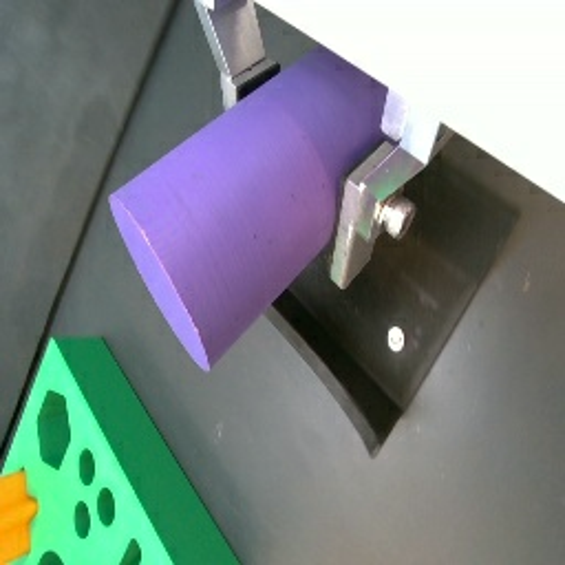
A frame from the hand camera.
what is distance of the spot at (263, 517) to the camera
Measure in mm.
255

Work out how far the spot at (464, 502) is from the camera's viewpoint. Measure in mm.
196

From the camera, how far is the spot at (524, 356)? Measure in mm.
187

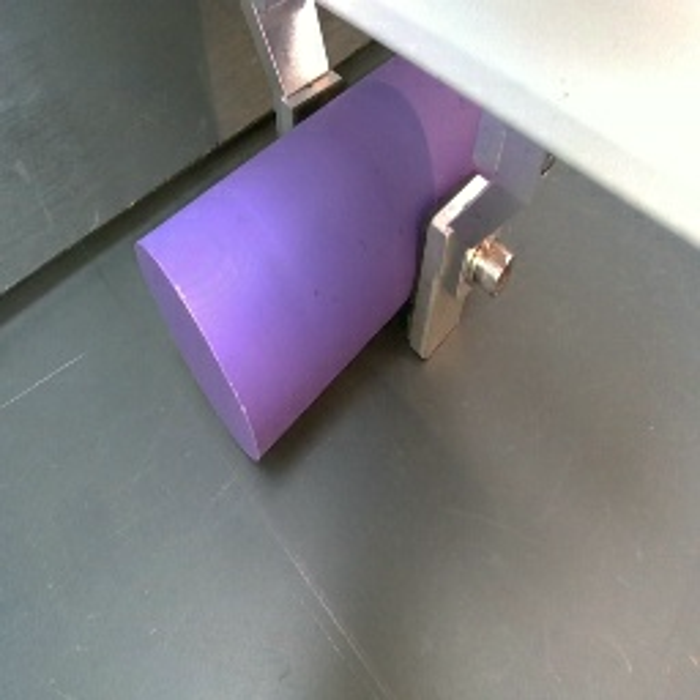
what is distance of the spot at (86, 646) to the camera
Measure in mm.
103

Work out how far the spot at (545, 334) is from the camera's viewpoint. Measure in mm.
140

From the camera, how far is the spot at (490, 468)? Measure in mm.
120

